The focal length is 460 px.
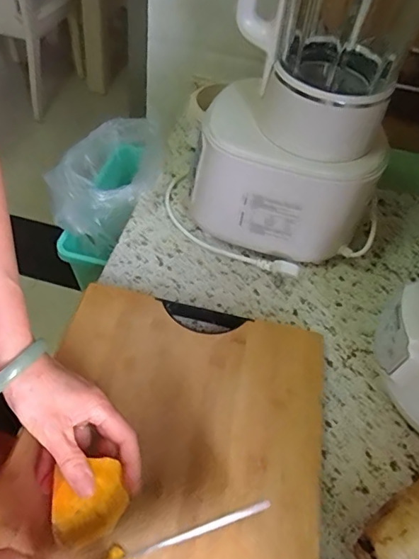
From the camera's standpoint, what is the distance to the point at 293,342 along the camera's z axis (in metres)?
0.549

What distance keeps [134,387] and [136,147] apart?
0.519 metres

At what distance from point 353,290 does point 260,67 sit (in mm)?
440

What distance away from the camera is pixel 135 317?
544mm

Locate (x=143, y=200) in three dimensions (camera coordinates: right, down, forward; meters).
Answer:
(-0.102, -0.120, 0.699)

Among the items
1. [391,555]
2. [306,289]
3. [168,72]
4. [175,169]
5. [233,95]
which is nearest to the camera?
[391,555]

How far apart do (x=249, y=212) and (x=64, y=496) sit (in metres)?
0.381

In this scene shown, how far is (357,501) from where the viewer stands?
0.473 m

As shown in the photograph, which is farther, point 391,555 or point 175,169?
point 175,169

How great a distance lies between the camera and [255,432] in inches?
18.61

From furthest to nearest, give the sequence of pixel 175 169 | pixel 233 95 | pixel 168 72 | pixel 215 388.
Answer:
1. pixel 168 72
2. pixel 175 169
3. pixel 233 95
4. pixel 215 388

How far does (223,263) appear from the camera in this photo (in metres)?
0.644

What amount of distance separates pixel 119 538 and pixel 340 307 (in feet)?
1.241

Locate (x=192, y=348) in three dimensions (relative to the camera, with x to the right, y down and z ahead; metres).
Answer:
(-0.020, 0.079, 0.531)

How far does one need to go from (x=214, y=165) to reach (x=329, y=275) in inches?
9.08

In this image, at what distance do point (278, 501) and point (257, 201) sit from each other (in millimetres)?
334

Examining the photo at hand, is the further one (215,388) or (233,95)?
(233,95)

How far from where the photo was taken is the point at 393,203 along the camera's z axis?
2.528 feet

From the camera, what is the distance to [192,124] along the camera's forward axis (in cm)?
79.1

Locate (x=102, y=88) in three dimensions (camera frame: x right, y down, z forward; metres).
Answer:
(-0.533, -0.948, 2.239)

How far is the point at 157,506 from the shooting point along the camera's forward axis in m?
0.429

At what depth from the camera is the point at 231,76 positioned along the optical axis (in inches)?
33.21
